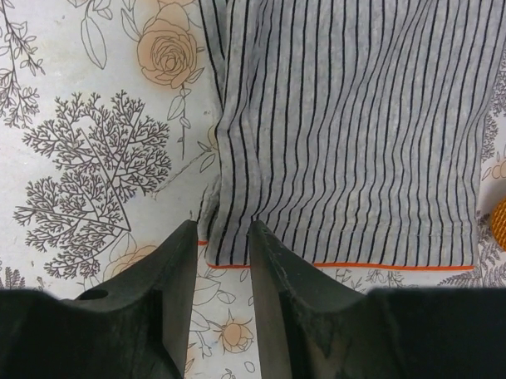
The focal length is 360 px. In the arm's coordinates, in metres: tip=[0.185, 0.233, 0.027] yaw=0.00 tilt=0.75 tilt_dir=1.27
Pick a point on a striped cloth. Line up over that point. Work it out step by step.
Striped cloth: at (356, 61)
Going straight down, the gripper lands at: (211, 216)
Gap right in the image ≈ 0.069 m
Gap up in the image ≈ 0.071 m
Image right, in the arm's axes = (cos(yaw), sin(yaw)) = (cos(0.00), sin(0.00)) = (1.000, 0.000)
Image up, in the arm's axes = (-sin(yaw), cos(yaw)) = (0.000, 1.000)
Move = gap right × image right + gap up × image up = 0.069 × (1.000, 0.000) + 0.071 × (0.000, 1.000) = (0.069, 0.071) m
Goal = tip + move = (0.185, 0.233) + (0.069, 0.071) = (0.254, 0.304) m
Distance to move = √(0.069² + 0.071²) = 0.099 m
Lined up before the move (within 0.02 m)? 0.099 ≥ 0.02, so no
